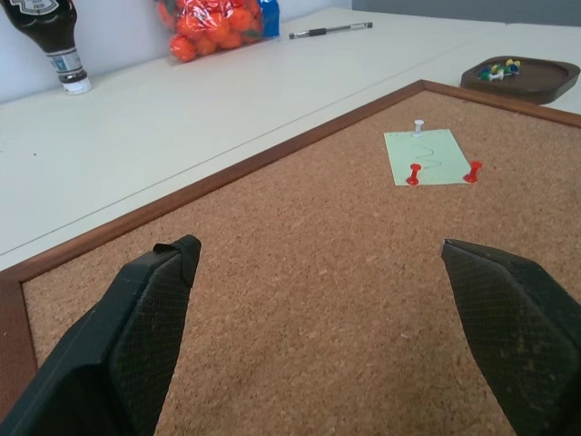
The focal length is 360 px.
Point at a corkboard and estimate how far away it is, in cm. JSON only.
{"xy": [323, 329], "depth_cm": 15.3}
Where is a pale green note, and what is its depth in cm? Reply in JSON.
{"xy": [434, 150], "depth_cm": 25.6}
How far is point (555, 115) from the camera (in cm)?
26.9
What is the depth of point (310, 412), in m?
0.13
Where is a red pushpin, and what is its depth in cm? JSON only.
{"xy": [470, 177], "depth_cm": 22.0}
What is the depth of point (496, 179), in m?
0.22
